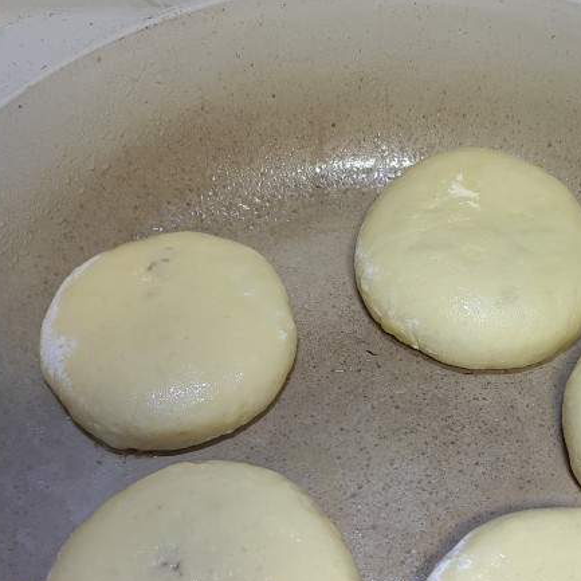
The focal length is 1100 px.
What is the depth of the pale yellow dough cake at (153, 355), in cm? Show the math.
Endpoints: (39, 340), (297, 340)
Physical span ≈ 7.9 cm
Apparent span = 297 − 39 = 258 px
Depth = focal length × physical span / apparent span = 1100 × 7.9 / 258 = 33.7 cm
